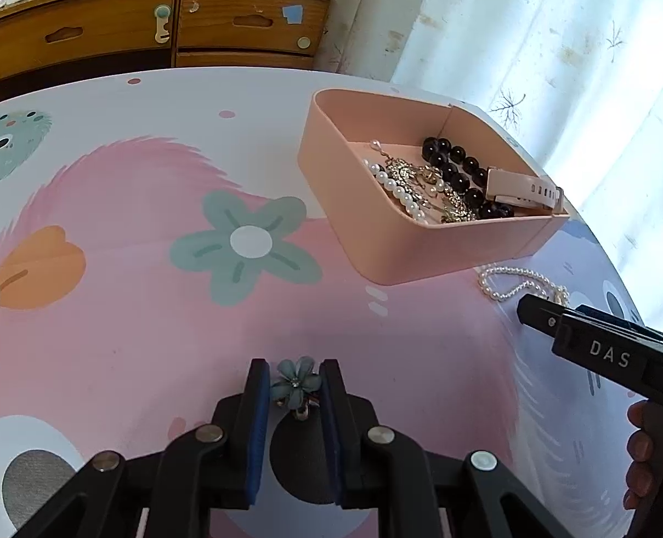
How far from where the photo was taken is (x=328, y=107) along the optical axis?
211 millimetres

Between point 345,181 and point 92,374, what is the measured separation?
14.6 cm

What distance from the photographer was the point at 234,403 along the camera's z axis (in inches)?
3.42

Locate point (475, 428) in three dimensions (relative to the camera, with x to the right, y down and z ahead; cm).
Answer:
(7.2, 7.5, 14.0)

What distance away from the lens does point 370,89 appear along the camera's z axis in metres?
0.348

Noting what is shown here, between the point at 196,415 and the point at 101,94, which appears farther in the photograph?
the point at 101,94

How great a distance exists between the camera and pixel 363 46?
572 mm

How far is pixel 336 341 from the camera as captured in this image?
0.147m

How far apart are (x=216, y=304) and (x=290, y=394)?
5.1 centimetres

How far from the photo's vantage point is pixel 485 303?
7.57 inches

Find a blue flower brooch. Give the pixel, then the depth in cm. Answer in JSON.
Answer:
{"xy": [295, 385], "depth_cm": 12.3}

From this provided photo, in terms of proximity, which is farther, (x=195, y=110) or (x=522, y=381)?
(x=195, y=110)

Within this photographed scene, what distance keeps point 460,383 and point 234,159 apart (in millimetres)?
184

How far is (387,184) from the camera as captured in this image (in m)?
0.206

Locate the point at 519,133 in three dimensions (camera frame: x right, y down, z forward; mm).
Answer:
(291, -206, 428)

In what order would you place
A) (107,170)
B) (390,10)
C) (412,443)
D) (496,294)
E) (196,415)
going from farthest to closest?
1. (390,10)
2. (496,294)
3. (107,170)
4. (196,415)
5. (412,443)

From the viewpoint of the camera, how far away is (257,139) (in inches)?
8.67

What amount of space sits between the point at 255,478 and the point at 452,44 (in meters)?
0.596
